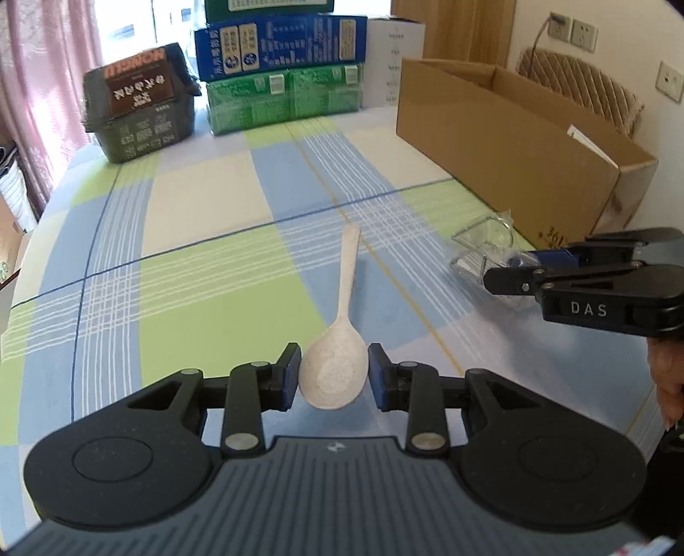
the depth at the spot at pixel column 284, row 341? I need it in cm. 22.5 cm
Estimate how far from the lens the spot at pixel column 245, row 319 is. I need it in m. 0.238 m
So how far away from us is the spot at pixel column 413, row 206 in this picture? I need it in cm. 34.0 cm
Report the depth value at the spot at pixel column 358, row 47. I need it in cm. 44.0 cm
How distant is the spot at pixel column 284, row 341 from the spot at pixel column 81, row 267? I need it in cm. 25.2 cm
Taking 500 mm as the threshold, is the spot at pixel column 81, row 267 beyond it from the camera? no
